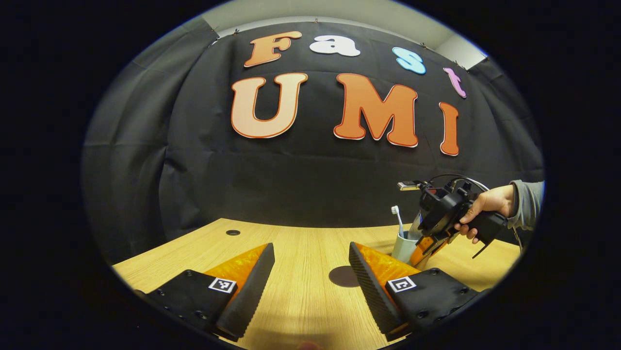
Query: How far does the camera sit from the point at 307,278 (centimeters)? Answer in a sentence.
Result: The distance between the lens and the point at 307,278 is 30.5 cm.
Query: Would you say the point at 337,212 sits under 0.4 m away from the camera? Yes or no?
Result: No.
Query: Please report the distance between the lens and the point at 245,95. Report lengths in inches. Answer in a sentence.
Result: Relative to the camera, the point at 245,95 sits at a depth of 21.3 in.
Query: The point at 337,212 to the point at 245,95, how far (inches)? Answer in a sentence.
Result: From the point at 337,212 to the point at 245,95 it is 27.9 in.
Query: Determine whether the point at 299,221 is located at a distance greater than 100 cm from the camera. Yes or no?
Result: No.
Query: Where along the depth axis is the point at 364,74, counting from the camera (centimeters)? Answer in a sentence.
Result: Looking through the camera, the point at 364,74 is about 50.5 cm away.
